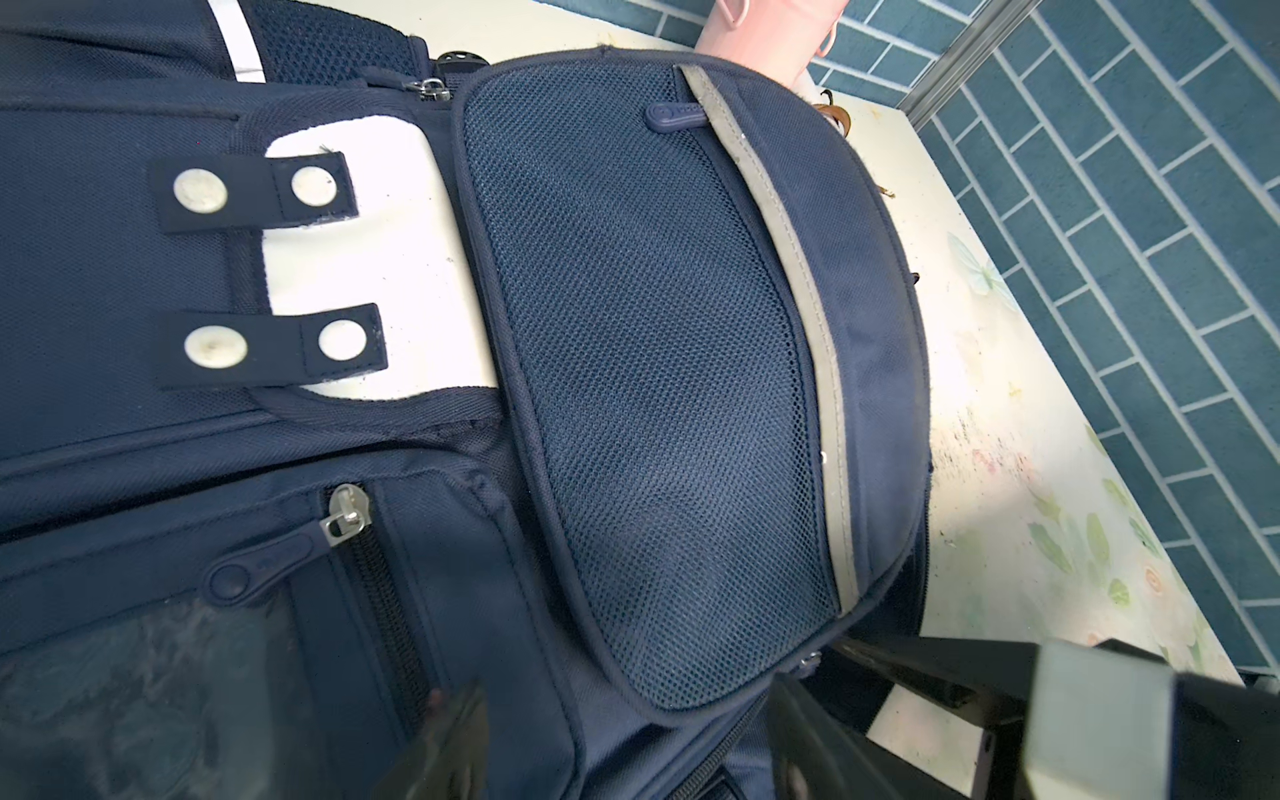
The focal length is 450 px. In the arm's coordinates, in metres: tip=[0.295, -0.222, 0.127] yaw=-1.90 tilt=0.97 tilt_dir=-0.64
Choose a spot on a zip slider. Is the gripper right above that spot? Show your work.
Zip slider: at (247, 573)
Spot straight below the gripper: (559, 685)
Error right in the picture ≈ -0.082 m
Error up in the picture ≈ 0.026 m
Picture right, in the arm's axes = (cos(yaw), sin(yaw)) = (cos(-1.90), sin(-1.90)) = (-0.323, -0.946)
Picture up, in the arm's axes = (-sin(yaw), cos(yaw)) = (0.946, -0.323)
Move = error right × picture right + error up × picture up = -0.082 × (-0.323, -0.946) + 0.026 × (0.946, -0.323) = (0.051, 0.069) m
Target = tip + move = (0.295, -0.222) + (0.051, 0.069) = (0.346, -0.153) m
Length of the move = √(0.051² + 0.069²) = 0.086 m
Lined up (within 0.02 m)? 0.086 ≥ 0.02, so no
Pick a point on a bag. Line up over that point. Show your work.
Bag: at (313, 526)
Spot straight below the gripper: (559, 685)
Error right in the picture ≈ -0.070 m
Error up in the picture ≈ 0.038 m
Picture right, in the arm's axes = (cos(yaw), sin(yaw)) = (cos(-1.90), sin(-1.90)) = (-0.323, -0.946)
Picture up, in the arm's axes = (-sin(yaw), cos(yaw)) = (0.946, -0.323)
Move = error right × picture right + error up × picture up = -0.070 × (-0.323, -0.946) + 0.038 × (0.946, -0.323) = (0.059, 0.054) m
Target = tip + move = (0.295, -0.222) + (0.059, 0.054) = (0.354, -0.168) m
Length of the move = √(0.059² + 0.054²) = 0.080 m
Lined up already (within 0.02 m)? 0.080 ≥ 0.02, so no
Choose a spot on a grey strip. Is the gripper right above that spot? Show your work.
Grey strip: at (727, 129)
Spot straight below the gripper: (559, 685)
Error right in the picture ≈ 0.046 m
Error up in the picture ≈ 0.191 m
Picture right, in the arm's axes = (cos(yaw), sin(yaw)) = (cos(-1.90), sin(-1.90)) = (-0.323, -0.946)
Picture up, in the arm's axes = (-sin(yaw), cos(yaw)) = (0.946, -0.323)
Move = error right × picture right + error up × picture up = 0.046 × (-0.323, -0.946) + 0.191 × (0.946, -0.323) = (0.166, -0.105) m
Target = tip + move = (0.295, -0.222) + (0.166, -0.105) = (0.461, -0.327) m
Length of the move = √(0.166² + (-0.105)²) = 0.196 m
Lined up (within 0.02 m)? 0.196 ≥ 0.02, so no
